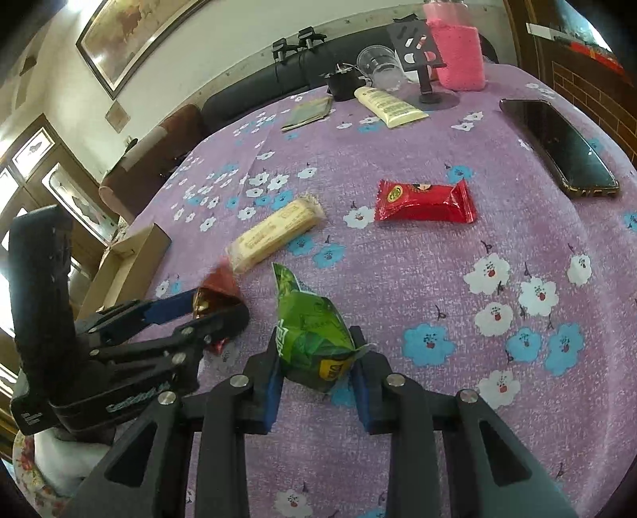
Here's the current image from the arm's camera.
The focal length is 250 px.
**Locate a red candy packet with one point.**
x=424, y=201

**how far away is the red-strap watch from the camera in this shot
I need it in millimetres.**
I can't tell, because I don't see any red-strap watch.

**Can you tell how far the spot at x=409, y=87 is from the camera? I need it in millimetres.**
Roughly 291 mm.

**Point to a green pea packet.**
x=314, y=343

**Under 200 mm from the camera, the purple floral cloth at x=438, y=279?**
yes

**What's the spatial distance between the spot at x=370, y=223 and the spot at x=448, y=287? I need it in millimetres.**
Just about 73 mm.

